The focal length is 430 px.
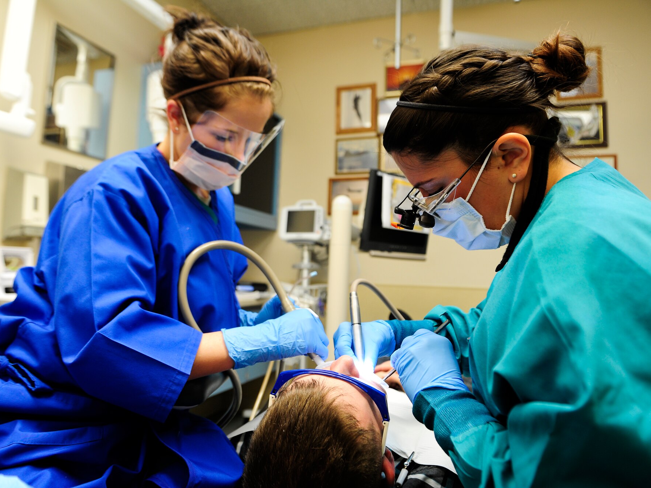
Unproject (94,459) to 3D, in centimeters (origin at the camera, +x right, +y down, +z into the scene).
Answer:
(-48, 45, 91)

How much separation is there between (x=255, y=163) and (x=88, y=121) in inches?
49.2

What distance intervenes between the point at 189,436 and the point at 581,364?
2.91 feet

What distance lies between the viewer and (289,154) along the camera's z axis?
11.7ft

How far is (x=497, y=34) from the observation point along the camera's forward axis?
3.10 meters

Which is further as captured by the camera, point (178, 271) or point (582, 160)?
point (582, 160)

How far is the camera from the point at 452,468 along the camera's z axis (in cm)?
108

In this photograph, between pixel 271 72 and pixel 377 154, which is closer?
pixel 271 72

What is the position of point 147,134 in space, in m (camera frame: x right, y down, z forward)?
(-1.10, -0.69, 2.73)

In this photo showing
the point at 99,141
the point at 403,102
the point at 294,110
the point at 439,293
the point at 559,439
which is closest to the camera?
the point at 559,439

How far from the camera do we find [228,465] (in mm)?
1043

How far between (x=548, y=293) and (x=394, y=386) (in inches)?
41.4

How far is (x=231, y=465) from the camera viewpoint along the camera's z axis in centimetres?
105

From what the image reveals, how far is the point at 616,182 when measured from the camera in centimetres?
77

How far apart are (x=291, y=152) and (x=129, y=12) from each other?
144 cm

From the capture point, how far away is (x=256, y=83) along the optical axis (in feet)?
4.12

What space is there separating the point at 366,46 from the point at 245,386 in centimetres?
282

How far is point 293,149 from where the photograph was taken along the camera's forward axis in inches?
140

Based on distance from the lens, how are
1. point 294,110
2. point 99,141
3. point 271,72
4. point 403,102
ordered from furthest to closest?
point 294,110 → point 99,141 → point 271,72 → point 403,102

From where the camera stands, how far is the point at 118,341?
34.2 inches

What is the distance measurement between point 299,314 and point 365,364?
224 millimetres

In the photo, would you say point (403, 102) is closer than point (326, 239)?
Yes

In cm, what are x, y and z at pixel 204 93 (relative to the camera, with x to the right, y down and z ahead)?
(-33, -42, 121)
